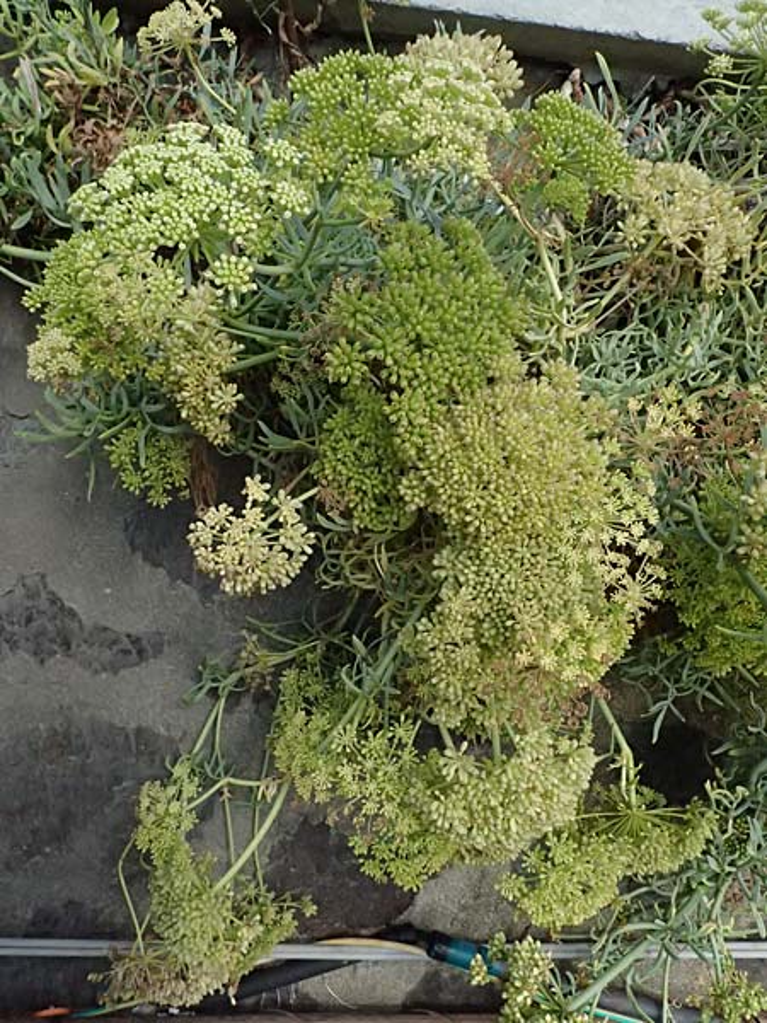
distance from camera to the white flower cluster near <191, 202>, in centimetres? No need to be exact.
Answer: 70 centimetres.
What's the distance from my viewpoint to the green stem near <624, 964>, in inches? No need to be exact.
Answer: 34 inches.
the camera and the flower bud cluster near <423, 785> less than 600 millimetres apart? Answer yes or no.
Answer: No.
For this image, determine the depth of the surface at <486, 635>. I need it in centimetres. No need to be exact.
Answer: 74 centimetres.
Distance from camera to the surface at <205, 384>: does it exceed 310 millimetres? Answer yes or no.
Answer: Yes.
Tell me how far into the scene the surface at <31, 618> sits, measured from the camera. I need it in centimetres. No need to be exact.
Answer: 94 centimetres.
